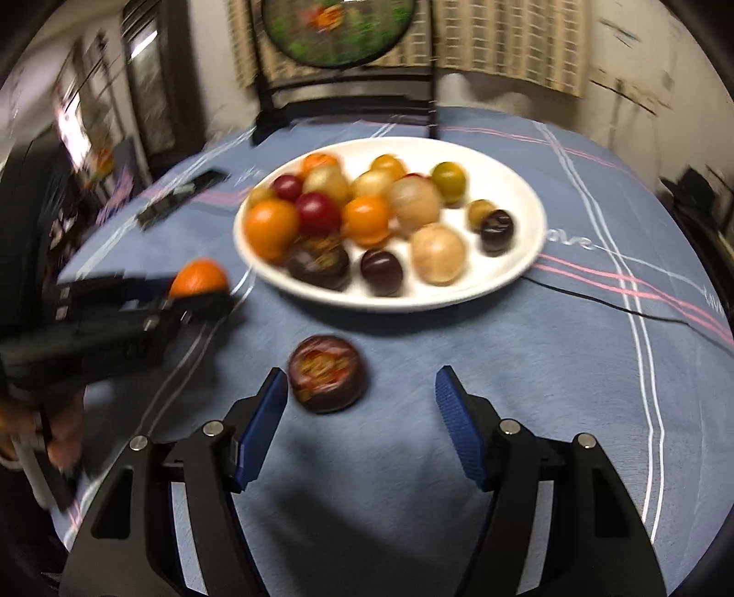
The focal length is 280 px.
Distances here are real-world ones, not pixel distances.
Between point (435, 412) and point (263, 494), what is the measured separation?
9.5cm

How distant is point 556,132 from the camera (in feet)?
1.290

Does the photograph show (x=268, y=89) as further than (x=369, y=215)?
Yes

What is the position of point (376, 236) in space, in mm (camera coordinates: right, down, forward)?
(9, -44, 194)

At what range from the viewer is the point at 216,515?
41 mm

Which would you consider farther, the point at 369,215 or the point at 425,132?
the point at 425,132

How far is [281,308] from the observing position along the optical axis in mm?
182

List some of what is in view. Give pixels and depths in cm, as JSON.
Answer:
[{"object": "dark brown mangosteen", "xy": [327, 378], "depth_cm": 12.9}]

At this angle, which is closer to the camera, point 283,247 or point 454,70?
point 283,247

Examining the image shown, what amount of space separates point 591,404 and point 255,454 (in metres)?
0.168

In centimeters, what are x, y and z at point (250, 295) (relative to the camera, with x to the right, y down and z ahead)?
(-8.2, -0.3, 19.3)

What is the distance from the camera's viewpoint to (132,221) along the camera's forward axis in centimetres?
31.6

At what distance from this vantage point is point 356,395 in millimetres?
130

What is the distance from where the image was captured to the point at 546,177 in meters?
0.272

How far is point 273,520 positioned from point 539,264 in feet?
0.777

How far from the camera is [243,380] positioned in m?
0.150

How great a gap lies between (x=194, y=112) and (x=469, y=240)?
1648mm

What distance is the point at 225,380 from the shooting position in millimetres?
150
